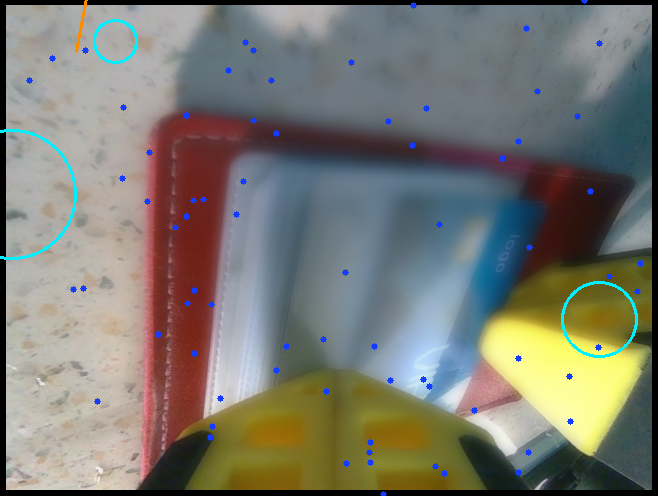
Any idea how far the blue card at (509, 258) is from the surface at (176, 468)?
0.097m

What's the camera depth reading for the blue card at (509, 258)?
0.112m

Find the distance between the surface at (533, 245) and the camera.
0.126m

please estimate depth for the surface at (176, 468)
0.054m

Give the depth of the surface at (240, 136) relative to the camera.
0.064m

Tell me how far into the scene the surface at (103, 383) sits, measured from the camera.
0.075m

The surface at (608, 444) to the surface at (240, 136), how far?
0.118m

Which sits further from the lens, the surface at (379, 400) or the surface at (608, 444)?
the surface at (608, 444)

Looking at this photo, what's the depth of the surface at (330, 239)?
0.074m

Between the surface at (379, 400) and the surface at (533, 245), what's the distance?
0.083m

